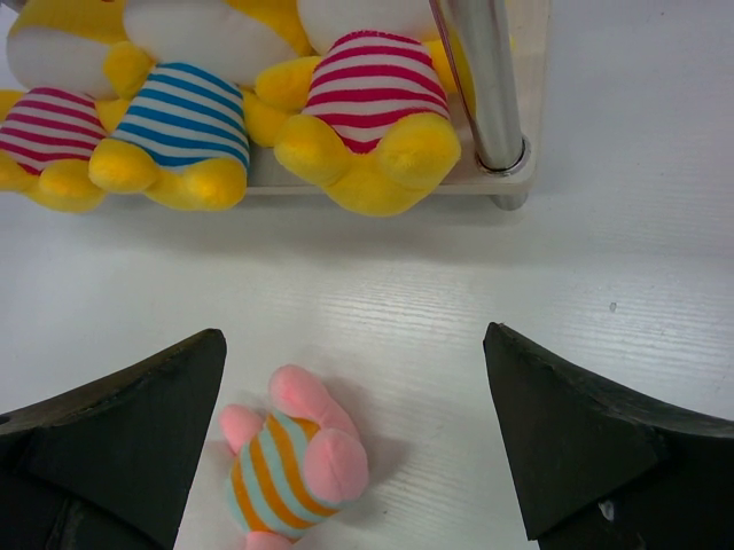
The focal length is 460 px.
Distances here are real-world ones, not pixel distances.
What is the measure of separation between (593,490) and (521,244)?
25.2 centimetres

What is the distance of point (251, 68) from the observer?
292 mm

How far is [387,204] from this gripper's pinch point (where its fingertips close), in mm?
114

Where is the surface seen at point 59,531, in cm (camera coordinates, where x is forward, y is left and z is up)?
(7.2, 5.0, -4.1)

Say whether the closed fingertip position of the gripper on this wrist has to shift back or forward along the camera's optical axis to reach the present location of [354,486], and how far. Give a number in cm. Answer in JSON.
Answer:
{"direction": "forward", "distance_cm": 10.6}

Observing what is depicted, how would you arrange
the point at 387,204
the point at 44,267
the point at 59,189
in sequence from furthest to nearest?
the point at 44,267 > the point at 59,189 > the point at 387,204

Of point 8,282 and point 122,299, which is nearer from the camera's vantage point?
point 122,299

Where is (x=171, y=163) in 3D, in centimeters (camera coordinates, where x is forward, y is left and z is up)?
(27.4, 12.0, 7.0)

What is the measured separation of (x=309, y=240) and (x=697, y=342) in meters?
0.278

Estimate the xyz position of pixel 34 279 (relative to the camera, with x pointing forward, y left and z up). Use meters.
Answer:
(0.497, 0.371, -0.001)

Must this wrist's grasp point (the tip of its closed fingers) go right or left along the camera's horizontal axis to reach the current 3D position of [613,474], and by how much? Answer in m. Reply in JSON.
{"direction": "right", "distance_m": 0.044}

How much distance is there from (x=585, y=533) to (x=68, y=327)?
515mm

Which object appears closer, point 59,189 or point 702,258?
point 702,258

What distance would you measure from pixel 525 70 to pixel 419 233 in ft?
0.425

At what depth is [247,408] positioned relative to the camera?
13.43 inches

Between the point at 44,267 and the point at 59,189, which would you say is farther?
the point at 44,267

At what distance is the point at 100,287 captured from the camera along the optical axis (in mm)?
457

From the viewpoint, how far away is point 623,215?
0.293 m

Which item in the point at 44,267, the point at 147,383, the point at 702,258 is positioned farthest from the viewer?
the point at 44,267

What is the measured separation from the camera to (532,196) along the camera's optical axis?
0.317m

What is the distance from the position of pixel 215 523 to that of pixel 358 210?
20.6 centimetres

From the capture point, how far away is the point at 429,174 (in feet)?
0.688

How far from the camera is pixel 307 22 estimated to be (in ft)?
0.868

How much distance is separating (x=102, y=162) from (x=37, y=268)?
1.074ft

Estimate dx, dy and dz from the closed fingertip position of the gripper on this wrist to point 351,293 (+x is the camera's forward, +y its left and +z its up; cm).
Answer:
(20.3, 0.9, 0.7)

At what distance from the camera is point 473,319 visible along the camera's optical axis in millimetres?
314

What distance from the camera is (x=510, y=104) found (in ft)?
0.671
